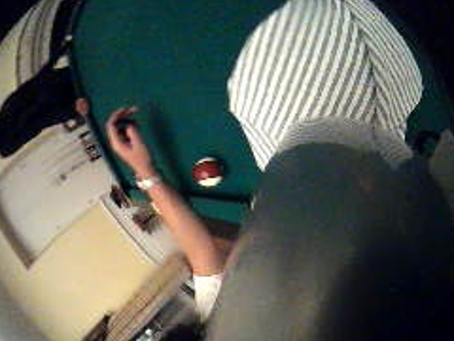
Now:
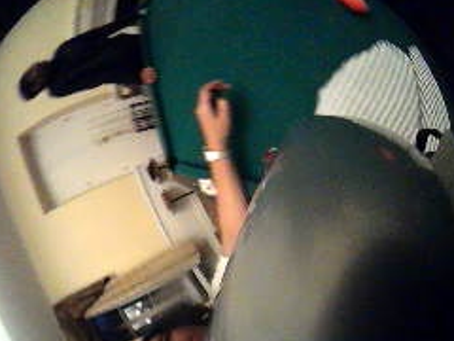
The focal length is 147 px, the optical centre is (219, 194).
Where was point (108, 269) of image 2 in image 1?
[105, 307]
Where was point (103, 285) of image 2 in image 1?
[105, 324]
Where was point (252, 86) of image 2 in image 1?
[166, 100]
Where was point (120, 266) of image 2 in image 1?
[115, 300]
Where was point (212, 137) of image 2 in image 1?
[136, 166]
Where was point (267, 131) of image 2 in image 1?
[192, 144]
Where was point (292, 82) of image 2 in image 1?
[199, 86]
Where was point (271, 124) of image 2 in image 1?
[193, 135]
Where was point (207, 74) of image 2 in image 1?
[127, 97]
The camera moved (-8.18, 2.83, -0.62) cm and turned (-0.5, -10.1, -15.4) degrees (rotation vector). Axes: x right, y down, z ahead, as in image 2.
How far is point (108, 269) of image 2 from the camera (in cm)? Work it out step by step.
Same point in image 1: (105, 307)
Lens distortion: too large to triangulate
Depth: about 178.4 cm
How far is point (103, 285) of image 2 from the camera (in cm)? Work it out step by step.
Same point in image 1: (105, 324)
Lens distortion: too large to triangulate
Depth: about 160.0 cm
